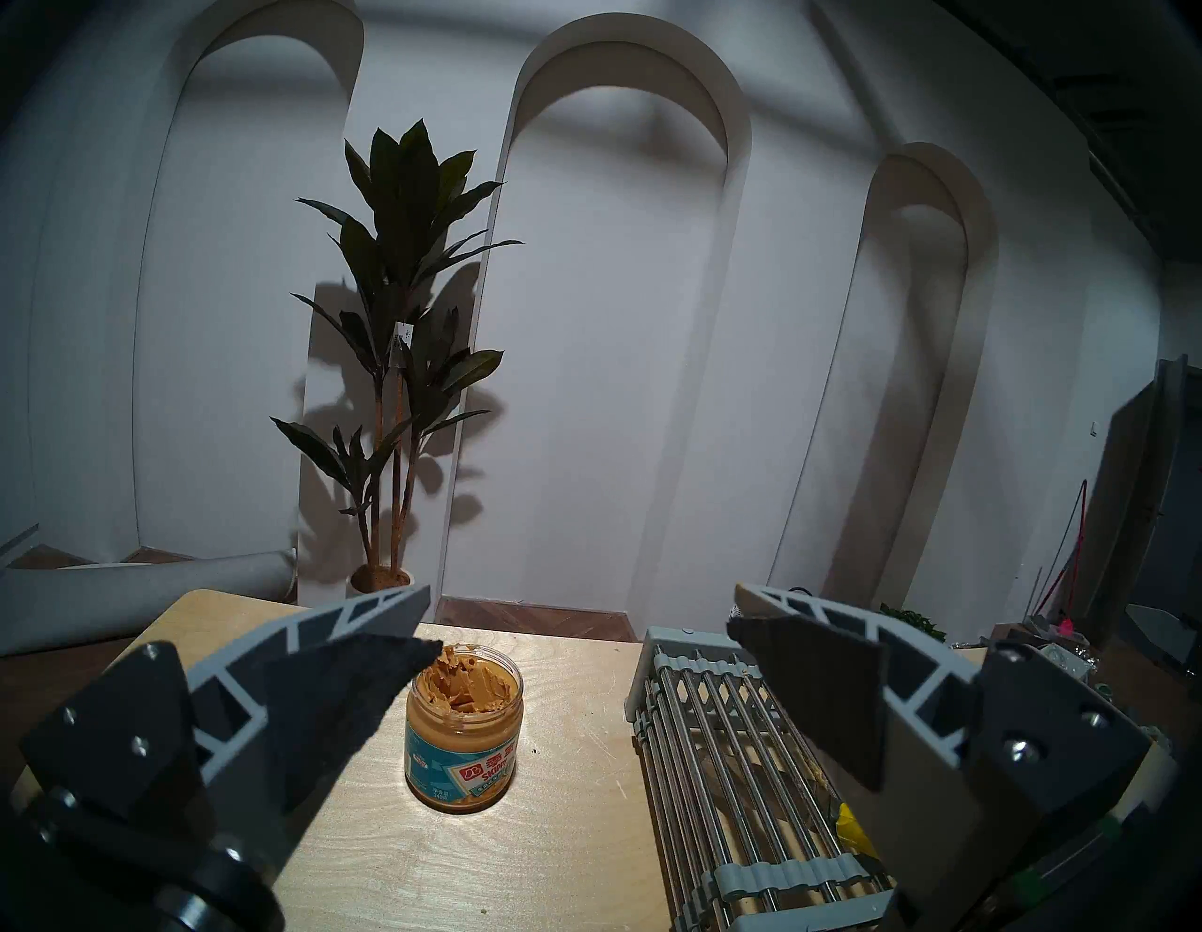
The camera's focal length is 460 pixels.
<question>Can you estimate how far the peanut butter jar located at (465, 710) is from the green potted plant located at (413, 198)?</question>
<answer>1.167 metres.</answer>
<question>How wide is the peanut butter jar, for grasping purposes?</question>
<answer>0.069 metres.</answer>
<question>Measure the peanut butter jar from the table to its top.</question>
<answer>0.084 metres.</answer>
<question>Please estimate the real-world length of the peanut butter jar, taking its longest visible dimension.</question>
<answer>0.108 metres.</answer>
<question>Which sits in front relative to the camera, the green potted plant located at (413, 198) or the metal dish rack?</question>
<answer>The metal dish rack.</answer>
